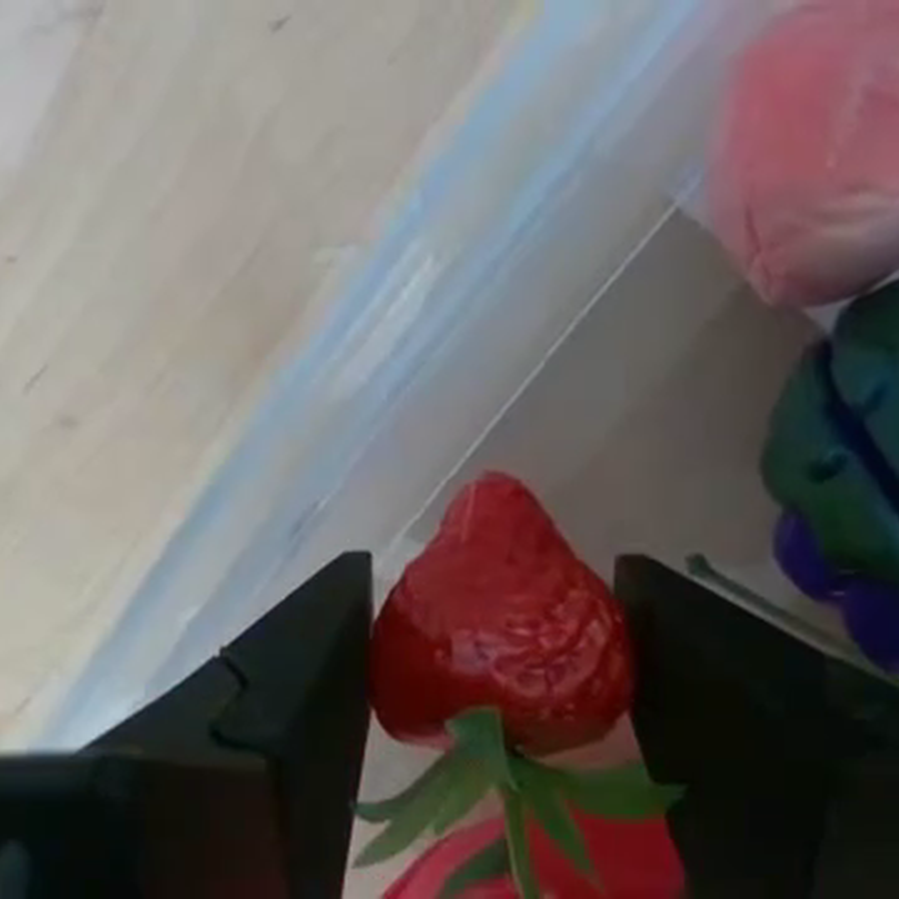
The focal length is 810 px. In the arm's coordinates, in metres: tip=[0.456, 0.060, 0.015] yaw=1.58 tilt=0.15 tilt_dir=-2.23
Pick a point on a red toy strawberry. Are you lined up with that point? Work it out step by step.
Red toy strawberry: pixel (500, 645)
Where the gripper would land: (506, 597)
Error right in the picture: about 0.000 m
Error up in the picture: about 0.004 m
Picture right, in the arm's axes = (cos(yaw), sin(yaw)) = (cos(1.58), sin(1.58)) = (-0.009, 1.000)
Picture up, in the arm's axes = (-sin(yaw), cos(yaw)) = (-1.000, -0.009)
Move = error right * picture right + error up * picture up = 0.000 * (-0.009, 1.000) + 0.004 * (-1.000, -0.009) = (-0.004, 0.000) m
New position = tip + move = (0.456, 0.060) + (-0.004, 0.000) = (0.452, 0.060) m
Length of the move = sqrt((-0.004)^2 + 0.000^2) = 0.004 m
Lined up (within 0.02 m)? 0.004 < 0.02, so yes
